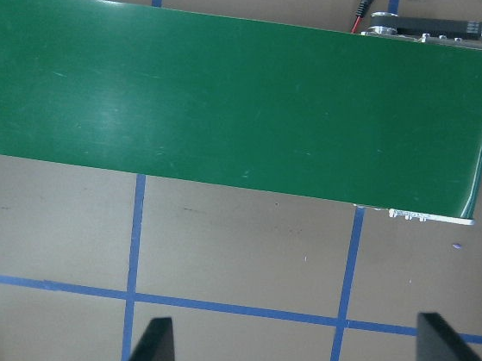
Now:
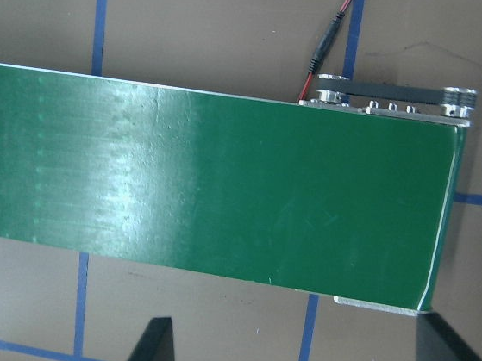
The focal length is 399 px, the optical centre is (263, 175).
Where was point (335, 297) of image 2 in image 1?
[391, 210]
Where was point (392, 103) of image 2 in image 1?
[442, 35]
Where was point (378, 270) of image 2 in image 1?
[429, 184]
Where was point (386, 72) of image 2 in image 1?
[425, 16]
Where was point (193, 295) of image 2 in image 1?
[245, 228]
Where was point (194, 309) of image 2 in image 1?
[246, 241]
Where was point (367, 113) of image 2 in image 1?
[421, 41]
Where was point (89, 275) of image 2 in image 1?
[144, 211]
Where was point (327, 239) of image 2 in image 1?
[384, 156]
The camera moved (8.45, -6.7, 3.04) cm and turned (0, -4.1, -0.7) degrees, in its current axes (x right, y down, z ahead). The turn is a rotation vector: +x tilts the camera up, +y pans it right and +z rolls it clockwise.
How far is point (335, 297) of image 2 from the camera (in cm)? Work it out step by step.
In image 1: (391, 210)
Lens distortion: small
With the camera's turn undone = (391, 210) rotated by (0, 4.1, 0.7) degrees = (423, 213)
Shift in x = 423 - 335 = 88 px
Pixels from centre = 423 - 263 = 160 px
Depth = (focal length * move right - pixels from centre * move ahead) / shift = (399 * 8.45 - 160 * 3.04) / 88 = (3371.55 - 486.4) / 88 = 2885.15 / 88 = 32.8 cm
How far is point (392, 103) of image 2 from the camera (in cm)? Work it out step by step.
In image 1: (442, 35)
Lens distortion: small
With the camera's turn undone = (442, 35) rotated by (0, 4.1, 0.7) degrees = (479, 32)
Shift in x = 479 - 392 = 87 px
Pixels from centre = 479 - 263 = 216 px
Depth = (focal length * move right - pixels from centre * move ahead) / shift = (399 * 8.45 - 216 * 3.04) / 87 = (3371.55 - 656.64) / 87 = 2714.91 / 87 = 31.2 cm
